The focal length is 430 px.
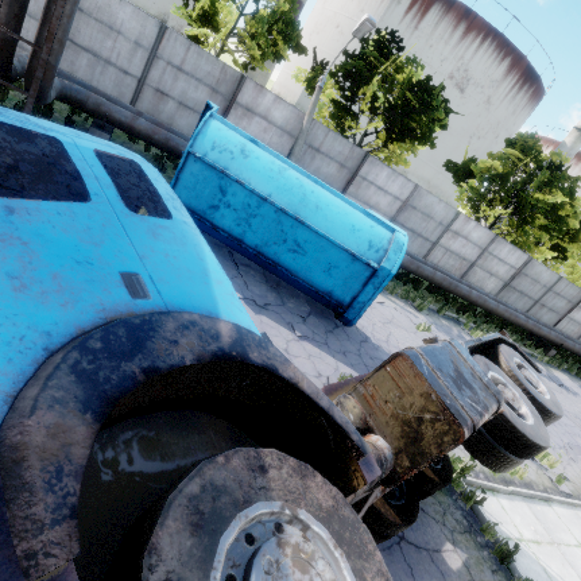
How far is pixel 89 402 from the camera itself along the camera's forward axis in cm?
152

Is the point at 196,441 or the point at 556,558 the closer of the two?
the point at 196,441

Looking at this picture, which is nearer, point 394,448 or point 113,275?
point 113,275

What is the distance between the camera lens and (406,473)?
342cm

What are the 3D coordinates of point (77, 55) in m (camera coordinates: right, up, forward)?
(-6.73, 7.43, 13.68)

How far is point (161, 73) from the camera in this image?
14418 mm

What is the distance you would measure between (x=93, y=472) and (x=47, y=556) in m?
0.76

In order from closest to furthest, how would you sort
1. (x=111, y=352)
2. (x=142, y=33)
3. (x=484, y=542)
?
(x=111, y=352) → (x=484, y=542) → (x=142, y=33)

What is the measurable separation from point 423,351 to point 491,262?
21.2 meters

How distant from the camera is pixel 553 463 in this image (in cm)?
1109

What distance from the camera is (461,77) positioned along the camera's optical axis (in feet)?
261

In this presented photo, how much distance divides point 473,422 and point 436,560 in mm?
4199

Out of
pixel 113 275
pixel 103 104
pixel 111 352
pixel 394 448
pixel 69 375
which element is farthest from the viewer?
pixel 103 104

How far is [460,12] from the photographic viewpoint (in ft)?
247

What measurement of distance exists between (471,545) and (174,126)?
14.9 meters

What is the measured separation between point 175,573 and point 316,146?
55.9 feet

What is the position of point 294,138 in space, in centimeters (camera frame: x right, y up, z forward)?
(17, 591, 1669)

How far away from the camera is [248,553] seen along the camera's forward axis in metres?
1.70

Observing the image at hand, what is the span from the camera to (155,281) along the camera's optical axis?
2.29m

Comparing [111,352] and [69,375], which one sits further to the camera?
[111,352]

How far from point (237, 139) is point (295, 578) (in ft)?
32.3

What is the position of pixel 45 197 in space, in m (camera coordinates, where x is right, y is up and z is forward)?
(-1.88, 0.72, 3.32)

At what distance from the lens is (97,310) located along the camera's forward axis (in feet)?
6.24
